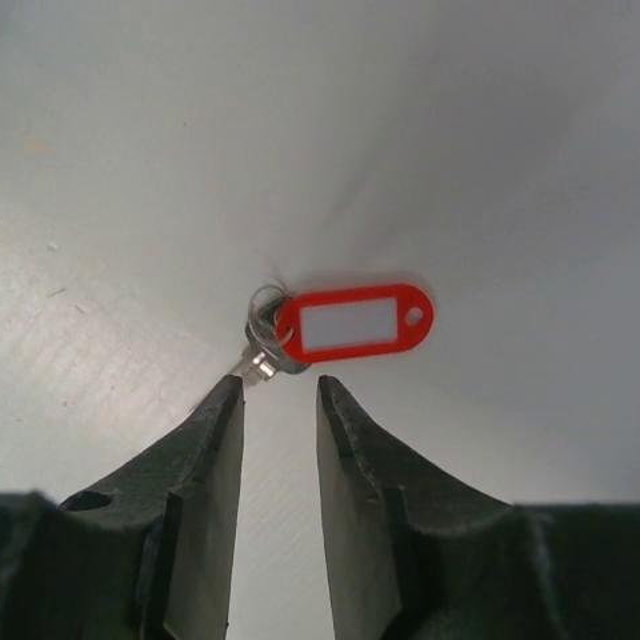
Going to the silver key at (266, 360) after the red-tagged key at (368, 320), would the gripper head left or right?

left

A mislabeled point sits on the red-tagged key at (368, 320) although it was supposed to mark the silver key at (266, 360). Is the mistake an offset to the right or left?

right

